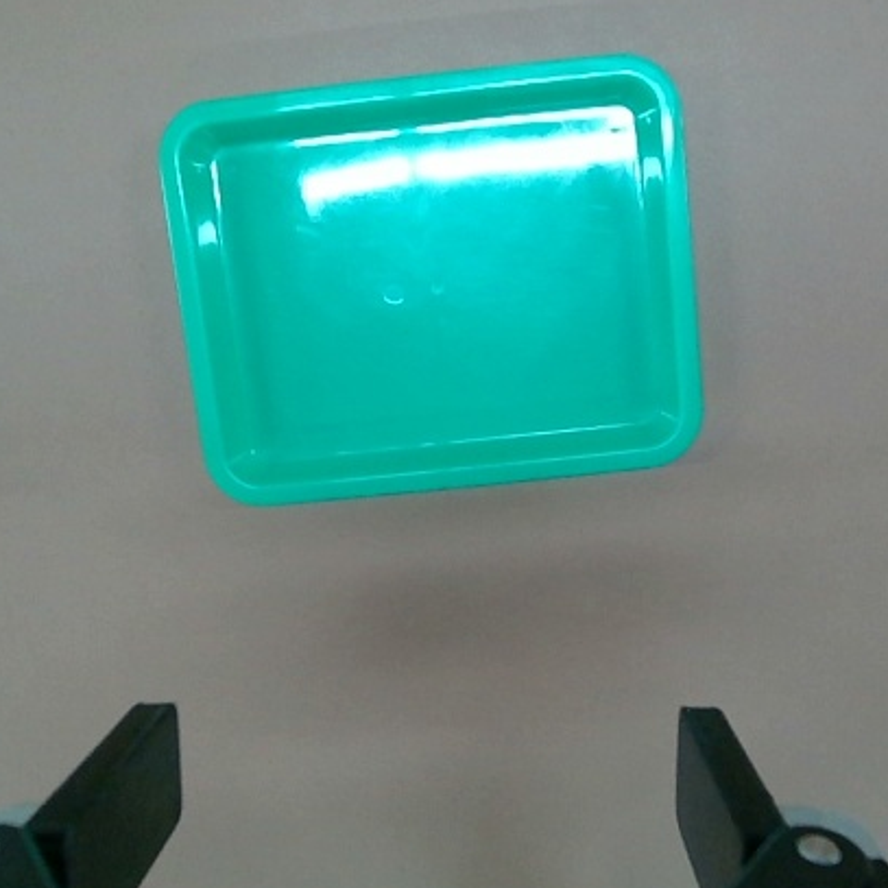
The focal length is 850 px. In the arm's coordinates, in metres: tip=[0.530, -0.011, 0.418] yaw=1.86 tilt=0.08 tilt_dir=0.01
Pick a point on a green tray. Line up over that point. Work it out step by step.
Green tray: at (437, 289)
Where the gripper would land: (483, 394)
Offset right in the picture ~ -0.030 m
Offset up in the picture ~ 0.072 m
Picture right, in the arm's axes = (cos(yaw), sin(yaw)) = (cos(1.86), sin(1.86)) = (-0.285, 0.958)
Picture up, in the arm's axes = (-sin(yaw), cos(yaw)) = (-0.958, -0.285)
Move = offset right * picture right + offset up * picture up = -0.030 * (-0.285, 0.958) + 0.072 * (-0.958, -0.285) = (-0.060, -0.049) m
New position = tip + move = (0.530, -0.011) + (-0.060, -0.049) = (0.470, -0.060) m
Distance to move = sqrt((-0.060)**2 + (-0.049)**2) = 0.077 m
Already lined up (within 0.02 m)? 0.077 >= 0.02, so no
